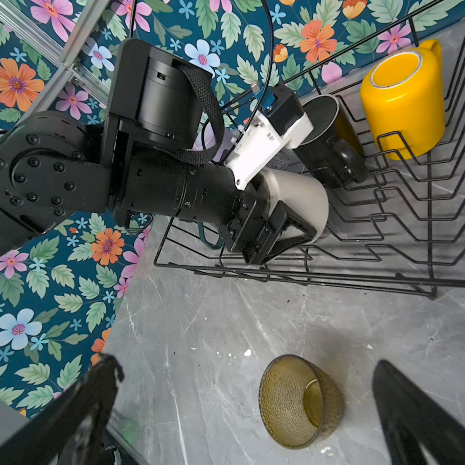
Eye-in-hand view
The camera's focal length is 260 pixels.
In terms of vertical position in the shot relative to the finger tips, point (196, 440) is further down.
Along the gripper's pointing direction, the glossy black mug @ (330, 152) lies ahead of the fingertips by 277mm.
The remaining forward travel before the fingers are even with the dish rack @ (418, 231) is 216mm.
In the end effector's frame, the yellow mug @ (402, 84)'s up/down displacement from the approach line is 87mm up.
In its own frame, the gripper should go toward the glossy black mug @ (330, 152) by 120mm right and 14mm up.
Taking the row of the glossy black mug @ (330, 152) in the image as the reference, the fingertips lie below it.
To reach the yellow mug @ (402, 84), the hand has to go right.
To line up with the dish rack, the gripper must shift right.
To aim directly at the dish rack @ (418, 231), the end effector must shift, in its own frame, down.
